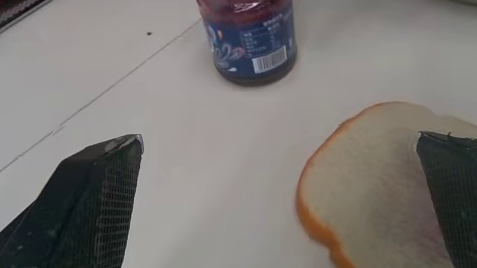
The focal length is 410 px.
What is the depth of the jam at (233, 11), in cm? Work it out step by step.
Physical span ≈ 5.3 cm
Edges: (201, 15), (292, 6)
Span in pixels = √((292 - 201)² + (15 - 6)²) = 91 px
Distance from the camera = focal length × physical span / span in pixels = 410 × 5.3 / 91 = 23.9 cm
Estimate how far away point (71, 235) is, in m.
0.06
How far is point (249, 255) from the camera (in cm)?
19.6
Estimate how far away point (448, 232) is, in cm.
9.0
